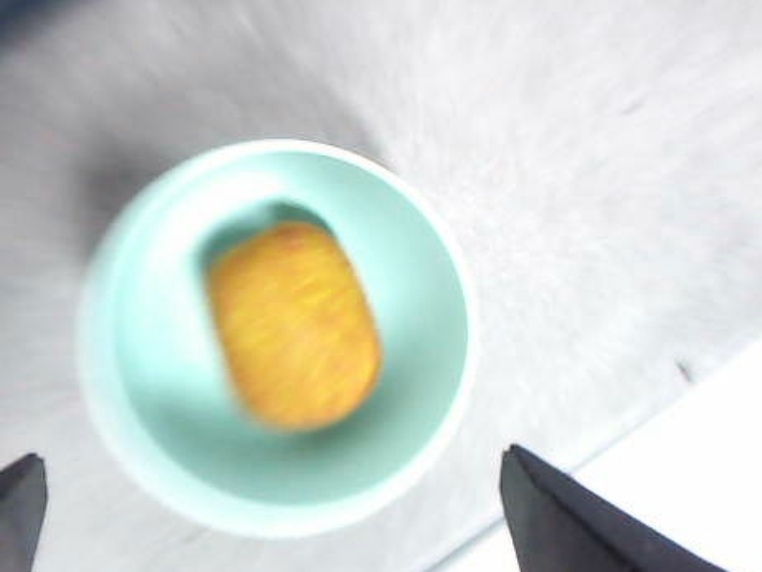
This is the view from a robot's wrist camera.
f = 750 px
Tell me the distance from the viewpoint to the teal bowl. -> I'd estimate 26.8 centimeters.
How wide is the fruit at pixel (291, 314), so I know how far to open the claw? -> It measures about 5.1 centimeters.
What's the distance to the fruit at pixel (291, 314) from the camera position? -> 24.6 centimeters.
